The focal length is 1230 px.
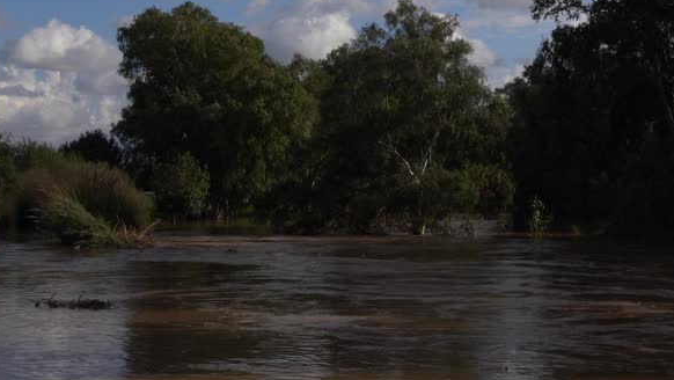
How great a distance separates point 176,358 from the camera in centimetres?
1540

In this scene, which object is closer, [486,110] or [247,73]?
[486,110]

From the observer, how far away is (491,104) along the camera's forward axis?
58.0 meters

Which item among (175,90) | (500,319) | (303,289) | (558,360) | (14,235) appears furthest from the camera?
(175,90)

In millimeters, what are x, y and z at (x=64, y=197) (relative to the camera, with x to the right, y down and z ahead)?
(-9722, 267, 44665)

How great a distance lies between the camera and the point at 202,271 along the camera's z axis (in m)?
32.6

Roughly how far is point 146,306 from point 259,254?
19051 millimetres

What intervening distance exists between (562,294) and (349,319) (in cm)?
682

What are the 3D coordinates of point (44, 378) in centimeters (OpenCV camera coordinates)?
(-322, 208, 1384)

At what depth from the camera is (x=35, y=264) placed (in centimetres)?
3505

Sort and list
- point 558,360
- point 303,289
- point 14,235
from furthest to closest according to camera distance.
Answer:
point 14,235 → point 303,289 → point 558,360

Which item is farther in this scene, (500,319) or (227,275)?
(227,275)

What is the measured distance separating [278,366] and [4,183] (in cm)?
4292

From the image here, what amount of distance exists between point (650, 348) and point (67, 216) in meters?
30.9

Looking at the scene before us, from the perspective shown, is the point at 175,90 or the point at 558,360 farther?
the point at 175,90

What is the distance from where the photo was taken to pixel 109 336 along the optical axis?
58.4 ft

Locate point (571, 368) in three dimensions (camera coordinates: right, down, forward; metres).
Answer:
(2.80, 2.14, 14.55)

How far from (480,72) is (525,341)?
40.8 metres

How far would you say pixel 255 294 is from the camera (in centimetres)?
2536

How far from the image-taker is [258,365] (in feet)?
48.6

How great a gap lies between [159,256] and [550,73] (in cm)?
2630

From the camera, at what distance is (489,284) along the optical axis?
28481 mm

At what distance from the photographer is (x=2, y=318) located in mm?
20397
